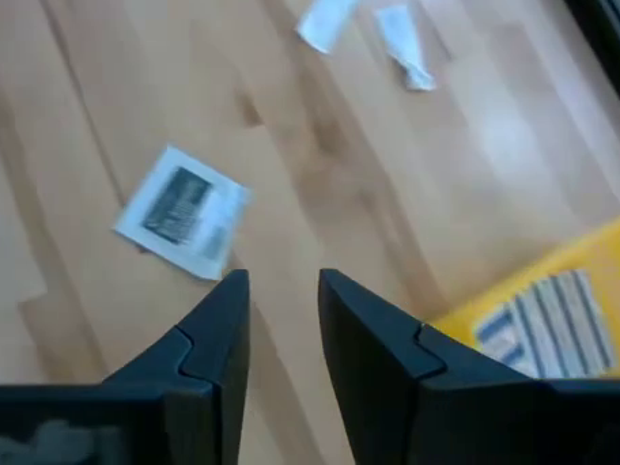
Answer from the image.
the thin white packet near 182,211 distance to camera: 0.22 metres
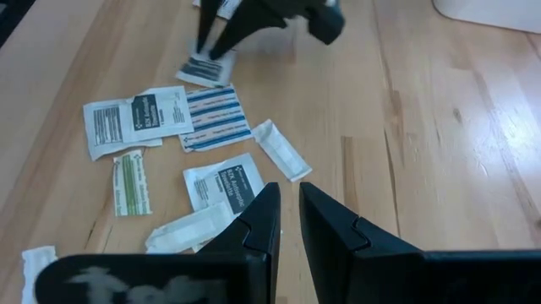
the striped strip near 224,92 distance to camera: 0.26 metres
